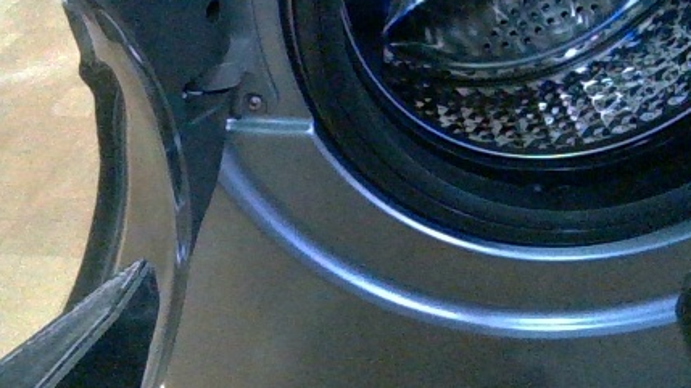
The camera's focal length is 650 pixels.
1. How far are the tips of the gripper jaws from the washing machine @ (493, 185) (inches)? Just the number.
16.5
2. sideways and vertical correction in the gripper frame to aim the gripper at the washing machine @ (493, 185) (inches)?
right by 4.0, down by 7.9
